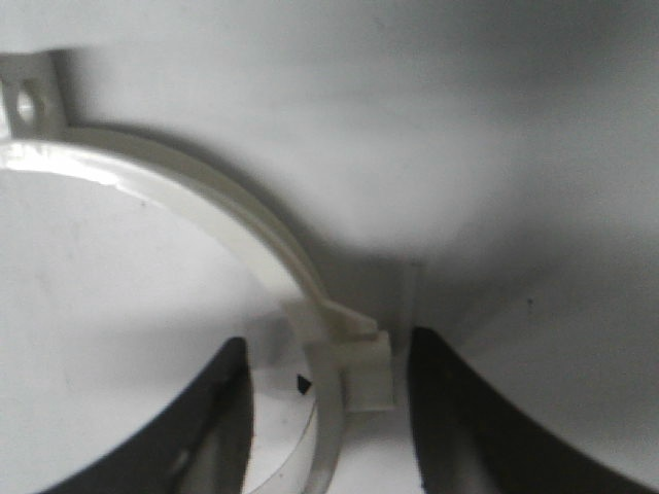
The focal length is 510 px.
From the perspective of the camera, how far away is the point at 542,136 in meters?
0.112

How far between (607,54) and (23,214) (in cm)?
13.3

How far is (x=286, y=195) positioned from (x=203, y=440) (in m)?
0.058

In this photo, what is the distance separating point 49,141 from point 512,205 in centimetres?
9.8

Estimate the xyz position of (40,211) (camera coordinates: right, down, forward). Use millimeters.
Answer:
(-66, -5, 118)

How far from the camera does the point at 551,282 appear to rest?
123 mm

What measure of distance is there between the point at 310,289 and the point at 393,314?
2.6 cm

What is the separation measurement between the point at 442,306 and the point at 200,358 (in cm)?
6.3

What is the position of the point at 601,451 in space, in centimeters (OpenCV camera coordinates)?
(7.5, 5.9, 13.8)

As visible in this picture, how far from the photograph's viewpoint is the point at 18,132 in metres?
0.100

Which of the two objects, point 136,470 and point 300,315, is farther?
point 300,315

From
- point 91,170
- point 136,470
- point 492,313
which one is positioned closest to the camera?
point 136,470

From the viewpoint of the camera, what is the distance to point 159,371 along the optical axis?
13.1cm

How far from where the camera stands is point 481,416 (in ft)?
0.257

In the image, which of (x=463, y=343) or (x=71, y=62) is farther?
(x=463, y=343)

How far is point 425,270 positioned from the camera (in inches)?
4.80

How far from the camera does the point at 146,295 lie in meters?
0.125

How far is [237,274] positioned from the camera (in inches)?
4.84

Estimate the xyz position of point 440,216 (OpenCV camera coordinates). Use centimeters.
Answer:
(2.6, -0.4, 11.7)

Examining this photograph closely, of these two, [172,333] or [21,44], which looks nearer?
[21,44]

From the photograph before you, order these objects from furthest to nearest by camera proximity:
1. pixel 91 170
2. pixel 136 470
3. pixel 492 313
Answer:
pixel 492 313 > pixel 91 170 > pixel 136 470

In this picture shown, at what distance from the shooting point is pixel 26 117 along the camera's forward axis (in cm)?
10.2

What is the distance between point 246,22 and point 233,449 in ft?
0.271
